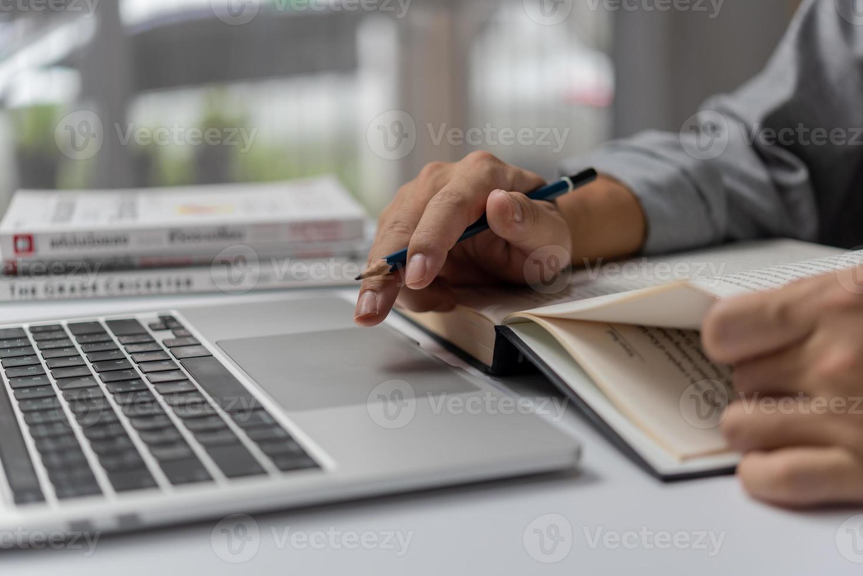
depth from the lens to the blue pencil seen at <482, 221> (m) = 0.57
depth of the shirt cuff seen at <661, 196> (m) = 0.68
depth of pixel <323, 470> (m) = 0.41
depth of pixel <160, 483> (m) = 0.40
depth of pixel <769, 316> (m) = 0.42
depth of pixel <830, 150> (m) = 0.75
